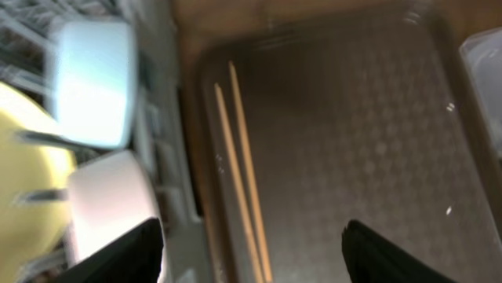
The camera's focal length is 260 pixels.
the dark brown serving tray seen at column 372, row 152 depth from viewpoint:
0.275 m
required lateral move for the dark brown serving tray:
Right
